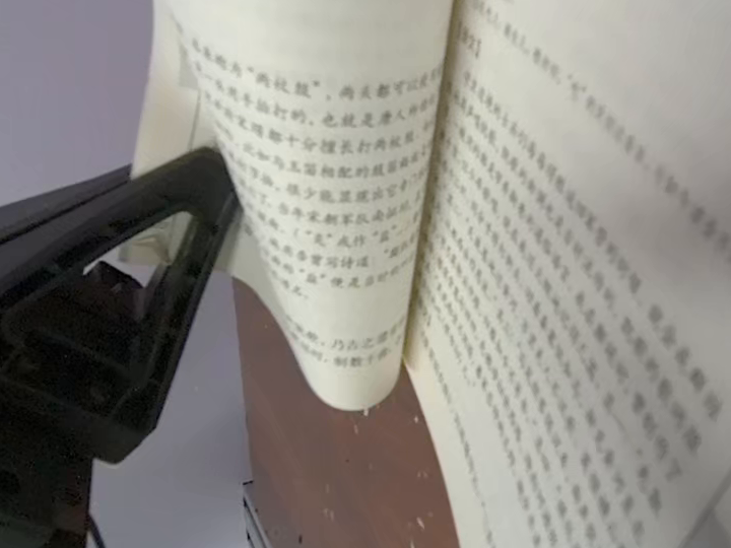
viewer distance to the spot at pixel (50, 384) (centimetres) = 20.7
nearest to cam (the spot at pixel (267, 260)|the spot at pixel (685, 113)) = spot at pixel (685, 113)
real distance the spot at pixel (653, 468) to the spot at pixel (473, 159) (centimetres) = 7.2
